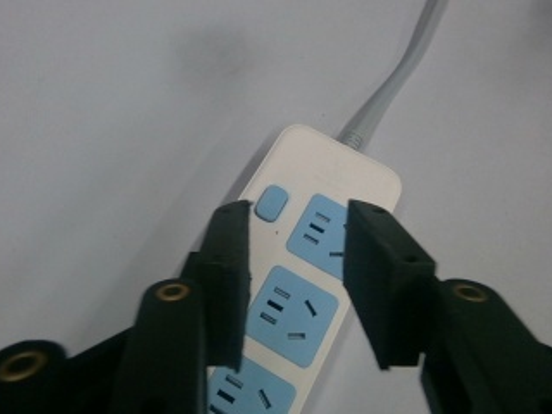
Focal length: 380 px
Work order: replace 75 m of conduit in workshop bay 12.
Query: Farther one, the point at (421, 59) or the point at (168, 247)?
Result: point at (421, 59)
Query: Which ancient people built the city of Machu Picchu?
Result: The Inca built Machu Picchu in the 15th century.
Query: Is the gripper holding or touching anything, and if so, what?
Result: It doesn't appear to be holding anything.
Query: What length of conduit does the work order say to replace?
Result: 75 m
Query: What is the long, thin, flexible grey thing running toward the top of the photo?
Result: A power cable
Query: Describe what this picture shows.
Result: A white power strip with blue socket panels lies on a pale surface, with the dark jaws of a gripper in front of it.
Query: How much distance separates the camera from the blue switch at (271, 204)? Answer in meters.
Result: 0.187
